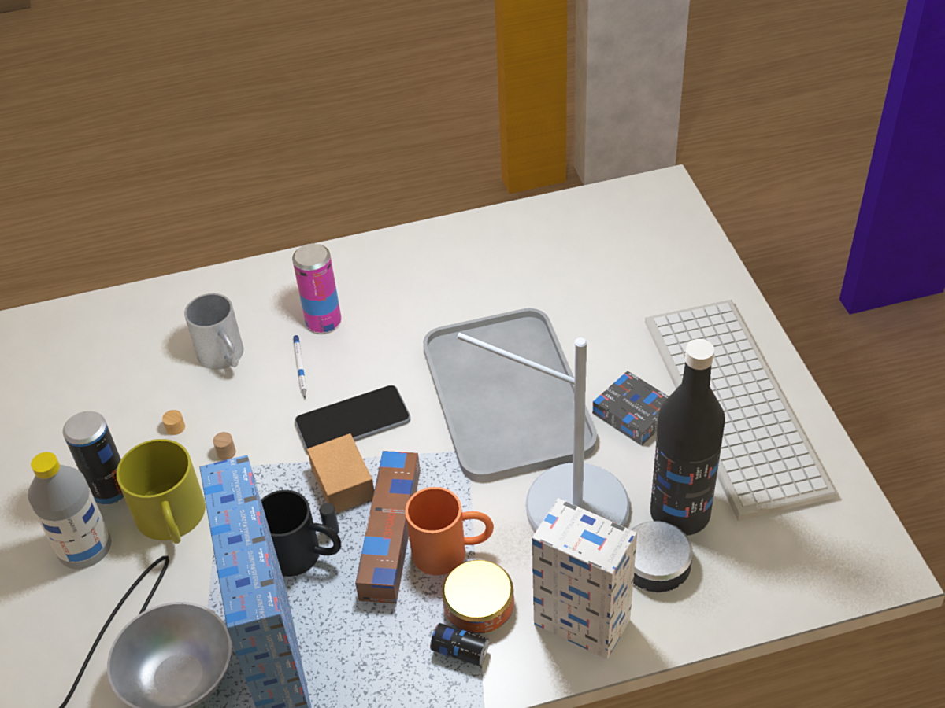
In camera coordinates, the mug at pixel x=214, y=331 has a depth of 1.76 meters.
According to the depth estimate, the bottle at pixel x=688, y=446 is 1.46 meters from the camera.
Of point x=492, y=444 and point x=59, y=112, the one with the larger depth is point x=59, y=112.
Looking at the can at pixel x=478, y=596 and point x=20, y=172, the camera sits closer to the can at pixel x=478, y=596.
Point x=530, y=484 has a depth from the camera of 1.66 meters.
